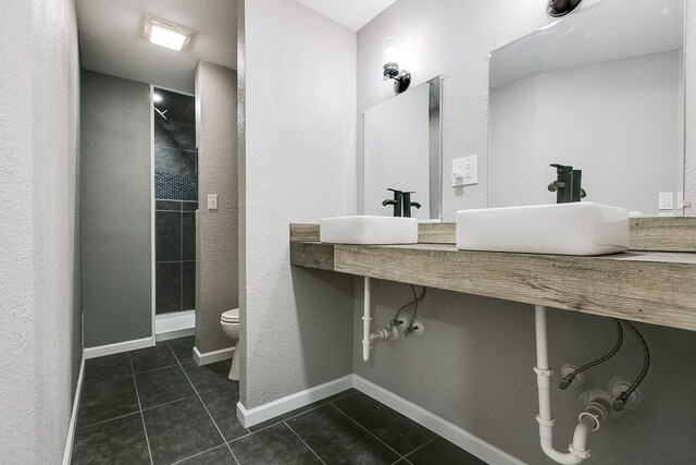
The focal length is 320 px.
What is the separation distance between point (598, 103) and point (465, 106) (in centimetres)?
51

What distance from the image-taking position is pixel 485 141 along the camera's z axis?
1.41m

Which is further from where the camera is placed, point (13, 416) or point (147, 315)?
point (147, 315)

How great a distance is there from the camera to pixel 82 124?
8.12ft

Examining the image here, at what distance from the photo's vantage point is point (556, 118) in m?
1.21

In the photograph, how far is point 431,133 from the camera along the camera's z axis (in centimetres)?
165

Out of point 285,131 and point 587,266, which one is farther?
point 285,131

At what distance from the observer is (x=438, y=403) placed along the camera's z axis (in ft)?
5.30

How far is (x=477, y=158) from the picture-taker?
56.6 inches

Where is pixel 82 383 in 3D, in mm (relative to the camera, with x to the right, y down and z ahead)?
(-1758, 1000, 2109)

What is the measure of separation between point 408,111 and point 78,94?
2.18 meters

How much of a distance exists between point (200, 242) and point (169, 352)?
103 centimetres

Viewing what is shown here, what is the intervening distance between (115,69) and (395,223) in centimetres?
265

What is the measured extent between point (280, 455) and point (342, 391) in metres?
0.66

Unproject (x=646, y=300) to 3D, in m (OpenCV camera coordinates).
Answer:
(0.57, 0.13, 0.61)

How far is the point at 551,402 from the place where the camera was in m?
1.21

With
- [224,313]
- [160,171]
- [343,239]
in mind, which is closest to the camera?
[343,239]

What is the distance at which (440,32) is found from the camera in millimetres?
1586

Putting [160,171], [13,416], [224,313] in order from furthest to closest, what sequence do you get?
[160,171] > [224,313] > [13,416]

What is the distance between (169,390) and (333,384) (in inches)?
41.6

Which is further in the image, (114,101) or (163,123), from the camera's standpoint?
(163,123)

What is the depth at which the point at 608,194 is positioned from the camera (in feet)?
3.60

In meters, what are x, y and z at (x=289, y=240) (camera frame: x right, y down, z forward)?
(-0.33, 0.04, 1.82)
